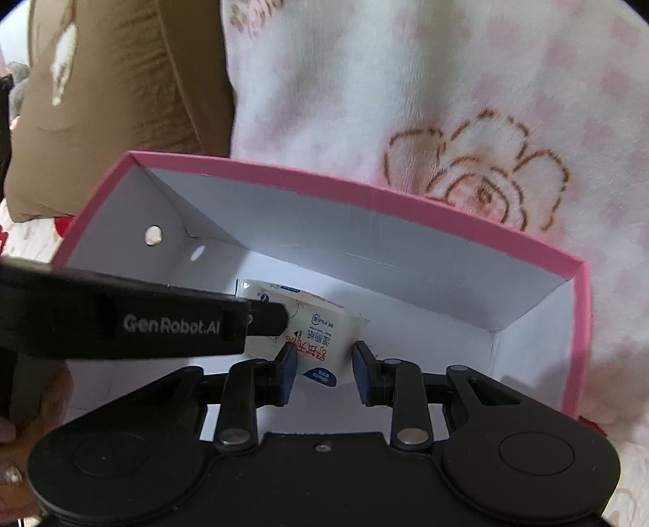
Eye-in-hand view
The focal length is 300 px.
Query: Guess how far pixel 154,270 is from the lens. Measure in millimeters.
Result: about 232 mm
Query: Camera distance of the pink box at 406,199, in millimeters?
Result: about 117 mm
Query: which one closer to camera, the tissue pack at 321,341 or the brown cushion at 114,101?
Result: the tissue pack
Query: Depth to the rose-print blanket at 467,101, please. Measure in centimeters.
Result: about 10.3 cm
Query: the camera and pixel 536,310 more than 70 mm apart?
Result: yes
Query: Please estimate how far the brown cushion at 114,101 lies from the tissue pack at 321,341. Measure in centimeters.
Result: about 25.6 cm
